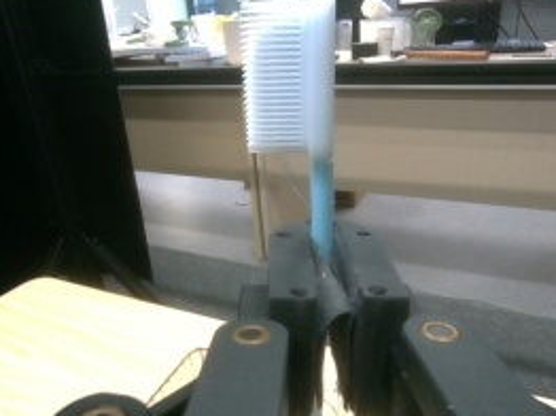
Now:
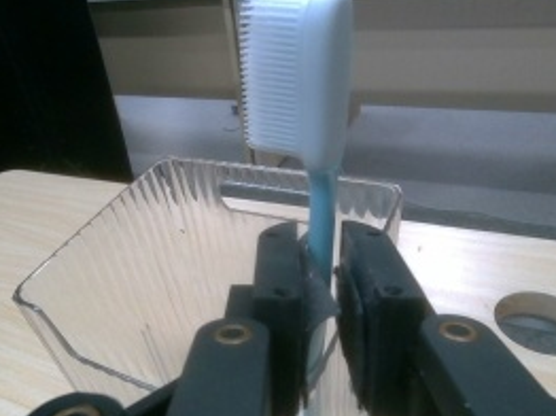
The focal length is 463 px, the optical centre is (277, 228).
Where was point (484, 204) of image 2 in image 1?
[488, 293]
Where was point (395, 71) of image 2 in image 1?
[401, 163]
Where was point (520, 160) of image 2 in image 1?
[523, 248]
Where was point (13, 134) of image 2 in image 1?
[36, 210]
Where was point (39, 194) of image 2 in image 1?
[68, 307]
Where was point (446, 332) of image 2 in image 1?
on the gripper
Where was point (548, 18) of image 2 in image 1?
[544, 125]
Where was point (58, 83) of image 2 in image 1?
[83, 166]
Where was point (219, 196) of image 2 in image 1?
hidden
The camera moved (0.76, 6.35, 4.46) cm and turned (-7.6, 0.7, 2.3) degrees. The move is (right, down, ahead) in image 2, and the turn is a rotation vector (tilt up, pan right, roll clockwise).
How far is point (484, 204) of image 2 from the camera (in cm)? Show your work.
Same point in image 1: (488, 293)
Lens distortion: small
With the camera's turn undone = (488, 293) rotated by (7.6, -0.7, -2.3) degrees = (481, 223)
Parallax in y = 223 - 204 = 19 px
Pixels from centre = 223 - 228 = -5 px
Depth = (focal length * move down - pixels from centre * move ahead) / parallax = (463 * 6.35 - (-5) * 4.46) / 19 = (2940.05 - (-22.3)) / 19 = 2962.35 / 19 = 155.9 cm
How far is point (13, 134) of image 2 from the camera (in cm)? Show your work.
Same point in image 1: (36, 210)
Lens distortion: small
With the camera's turn undone = (36, 210) rotated by (7.6, -0.7, -2.3) degrees = (24, 158)
Parallax in y = 158 - 134 = 24 px
Pixels from centre = 158 - 228 = -70 px
Depth = (focal length * move down - pixels from centre * move ahead) / parallax = (463 * 6.35 - (-70) * 4.46) / 24 = (2940.05 - (-312.2)) / 24 = 3252.25 / 24 = 135.5 cm
